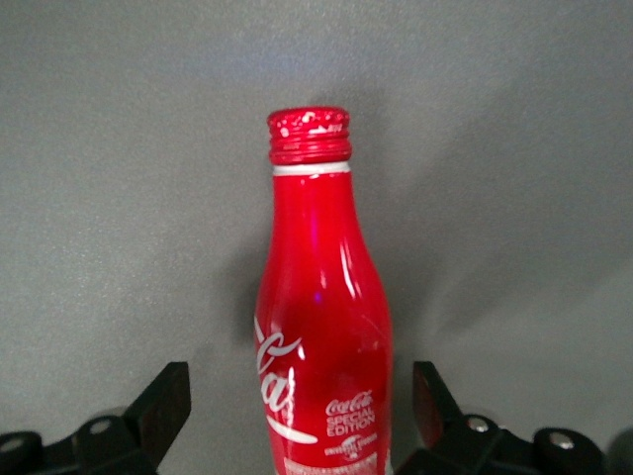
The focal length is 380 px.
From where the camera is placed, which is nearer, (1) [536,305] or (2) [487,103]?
(2) [487,103]

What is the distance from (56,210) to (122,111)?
4.9cm

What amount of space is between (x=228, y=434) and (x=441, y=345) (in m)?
0.11

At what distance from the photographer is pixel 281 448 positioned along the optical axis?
0.13 meters

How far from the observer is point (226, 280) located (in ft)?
0.53

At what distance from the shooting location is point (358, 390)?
12.3cm

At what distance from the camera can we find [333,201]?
122mm

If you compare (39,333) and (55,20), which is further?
(39,333)

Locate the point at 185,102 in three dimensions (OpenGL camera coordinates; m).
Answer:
(-0.052, 0.052, -0.145)

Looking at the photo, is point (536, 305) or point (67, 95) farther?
point (536, 305)

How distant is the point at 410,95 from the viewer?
0.488 feet

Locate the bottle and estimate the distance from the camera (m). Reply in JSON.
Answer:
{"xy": [321, 327], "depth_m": 0.119}

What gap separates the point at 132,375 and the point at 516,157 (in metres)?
0.19

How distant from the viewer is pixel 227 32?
14.0cm

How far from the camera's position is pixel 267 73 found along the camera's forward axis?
0.473 feet

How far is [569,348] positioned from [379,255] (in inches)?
4.05

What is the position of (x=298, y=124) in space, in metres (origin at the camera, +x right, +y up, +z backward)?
(-0.007, 0.035, -0.116)

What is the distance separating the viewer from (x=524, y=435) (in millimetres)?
187
